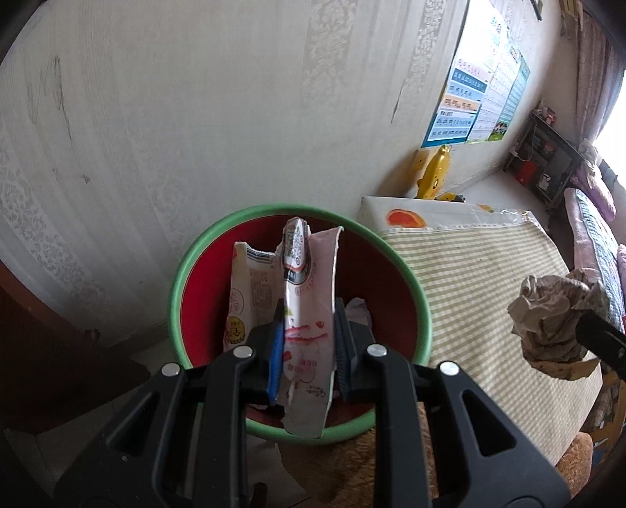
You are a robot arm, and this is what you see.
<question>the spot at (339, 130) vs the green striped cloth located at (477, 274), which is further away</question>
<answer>The spot at (339, 130)</answer>
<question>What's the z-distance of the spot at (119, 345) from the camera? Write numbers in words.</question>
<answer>Four hundred sixty-six millimetres</answer>
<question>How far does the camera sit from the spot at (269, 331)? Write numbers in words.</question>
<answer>Ninety-one millimetres</answer>
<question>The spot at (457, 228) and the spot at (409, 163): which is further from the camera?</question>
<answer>The spot at (409, 163)</answer>
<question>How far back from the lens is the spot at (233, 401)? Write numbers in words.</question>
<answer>Fifty-three millimetres</answer>
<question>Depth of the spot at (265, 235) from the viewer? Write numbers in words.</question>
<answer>Two hundred eighty-five millimetres</answer>
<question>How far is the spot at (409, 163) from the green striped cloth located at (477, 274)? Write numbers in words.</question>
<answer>Four hundred ninety millimetres</answer>
